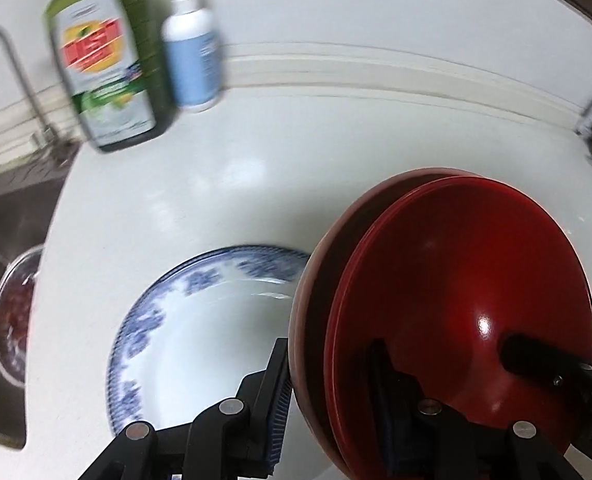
<question>Depth reading at the red plates at [463, 329]?
A. 13.8 centimeters B. 7.0 centimeters C. 27.1 centimeters D. 3.5 centimeters</question>
<answer>A</answer>
<question>Is the white worktop at [282, 174] less than 20 centimeters from the camera?
A. Yes B. No</question>
<answer>B</answer>
<question>Compare the depth of the spot at pixel [466, 157] and the spot at pixel [220, 316]; which is closer to the camera?
A. the spot at pixel [220, 316] B. the spot at pixel [466, 157]</question>
<answer>A</answer>
<question>So how far away from us is the spot at pixel [343, 254] in this picture?
A. 9.3 centimeters B. 19.6 centimeters</question>
<answer>A</answer>
<question>From where the camera stands, is the spot at pixel [202, 343] or the spot at pixel [201, 39] closer?
A. the spot at pixel [201, 39] B. the spot at pixel [202, 343]</question>
<answer>B</answer>
<question>Say the depth of the spot at pixel [394, 293].
A. 12.8 centimeters B. 27.9 centimeters</question>
<answer>A</answer>
<question>What's the distance from my viewpoint to the spot at pixel [548, 39]?
A. 63.3 centimeters B. 30.2 centimeters</question>
<answer>B</answer>
<question>Let me check the distance from the spot at pixel [343, 254] to the red plates at [463, 329].
A. 9.1 centimeters B. 6.1 centimeters</question>
<answer>A</answer>
